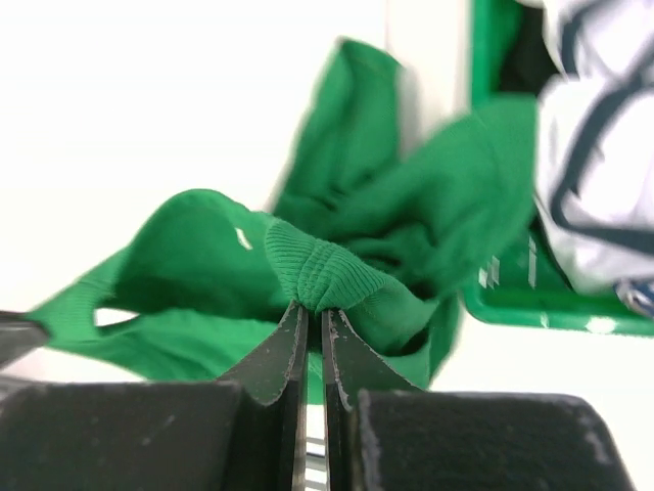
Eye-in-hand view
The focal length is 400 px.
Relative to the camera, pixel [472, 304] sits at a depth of 26 cm.
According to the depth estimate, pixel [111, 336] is 23 cm from the camera.
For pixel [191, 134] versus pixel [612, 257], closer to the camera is pixel [612, 257].
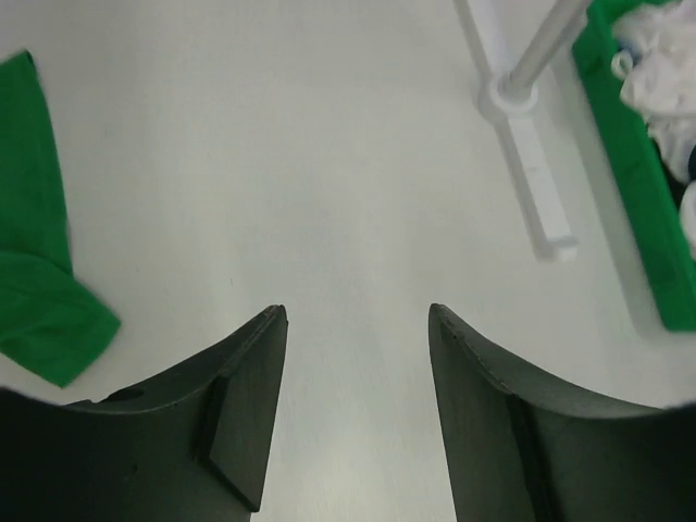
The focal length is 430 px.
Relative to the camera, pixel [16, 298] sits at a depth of 35 cm.
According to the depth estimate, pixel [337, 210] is 43 cm from the camera.
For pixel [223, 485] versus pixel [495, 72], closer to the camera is pixel [223, 485].
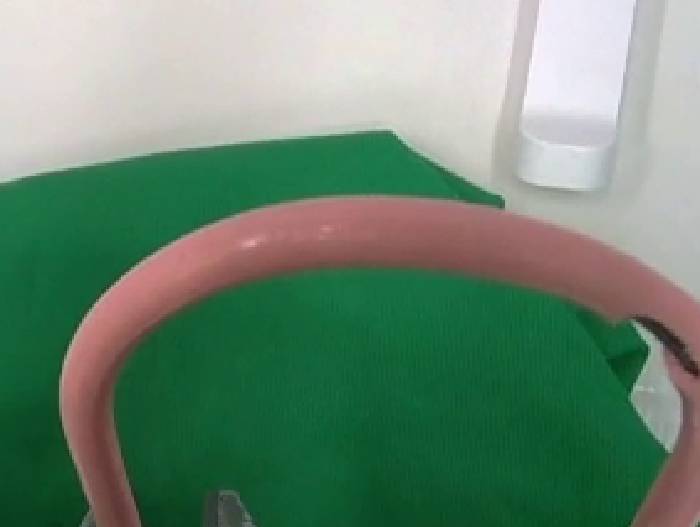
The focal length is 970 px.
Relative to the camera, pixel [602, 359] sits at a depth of 28 cm.
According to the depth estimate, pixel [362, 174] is 32 cm from the camera.
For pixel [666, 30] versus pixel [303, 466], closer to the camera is pixel [303, 466].
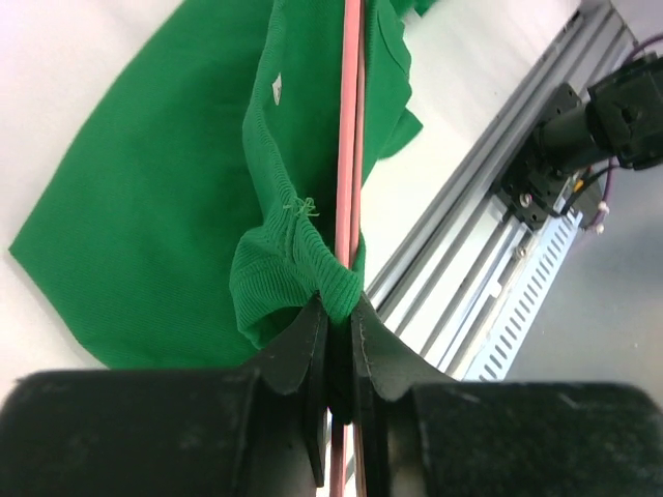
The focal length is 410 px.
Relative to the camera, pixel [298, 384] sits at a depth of 7 cm.
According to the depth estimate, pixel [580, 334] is 42 cm from the camera.
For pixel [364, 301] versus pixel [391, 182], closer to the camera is pixel [364, 301].
